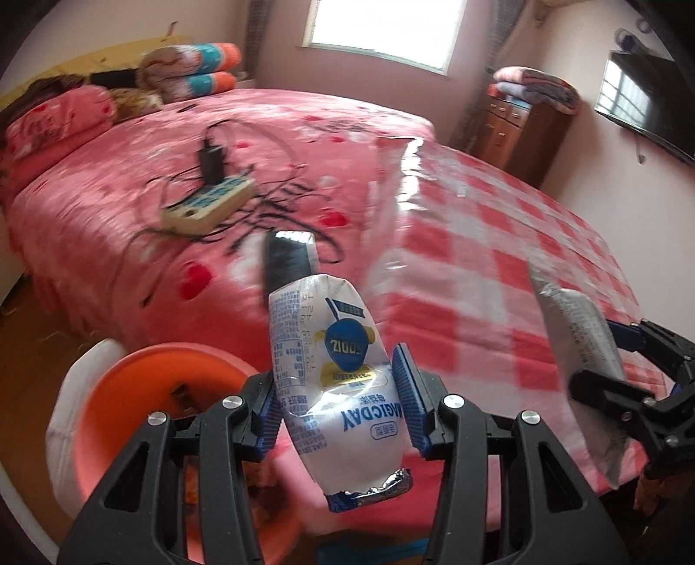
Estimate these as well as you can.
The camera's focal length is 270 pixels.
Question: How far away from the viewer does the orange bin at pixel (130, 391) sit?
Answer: Approximately 176 mm.

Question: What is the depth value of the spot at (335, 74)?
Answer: That's 2042 mm.

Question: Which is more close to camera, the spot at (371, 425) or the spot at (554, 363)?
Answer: The spot at (371, 425), I think.

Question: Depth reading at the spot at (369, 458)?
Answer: 81 mm.

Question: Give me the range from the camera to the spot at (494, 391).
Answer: Looks like 154 mm.

